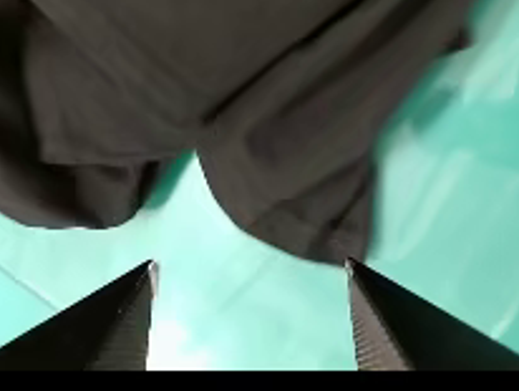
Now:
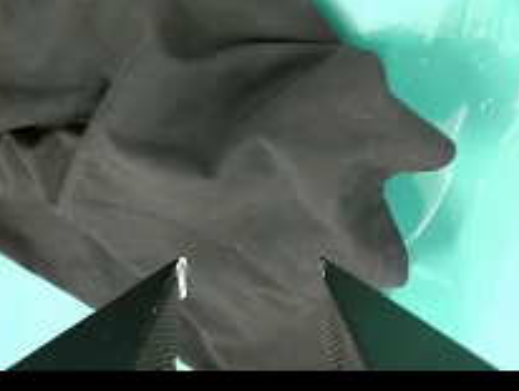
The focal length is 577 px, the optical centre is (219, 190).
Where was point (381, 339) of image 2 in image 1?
on the gripper
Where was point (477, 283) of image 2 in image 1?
out of view
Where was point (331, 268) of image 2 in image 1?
on the gripper
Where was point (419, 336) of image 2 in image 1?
on the gripper
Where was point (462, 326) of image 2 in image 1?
out of view
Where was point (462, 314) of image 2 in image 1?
out of view
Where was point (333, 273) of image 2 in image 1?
on the gripper
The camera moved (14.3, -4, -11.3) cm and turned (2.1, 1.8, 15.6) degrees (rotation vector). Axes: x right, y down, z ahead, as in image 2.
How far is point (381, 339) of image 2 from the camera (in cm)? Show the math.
Match in image 1: it moves with the camera, so can't triangulate
Estimated depth ≈ 11.4 cm
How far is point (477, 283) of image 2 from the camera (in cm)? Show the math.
Match in image 1: out of view, so can't triangulate
Estimated depth ≈ 33.4 cm
